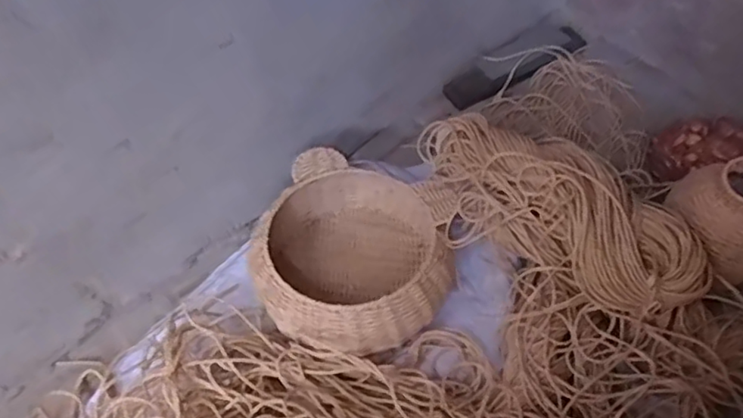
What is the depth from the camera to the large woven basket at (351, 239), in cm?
94.6
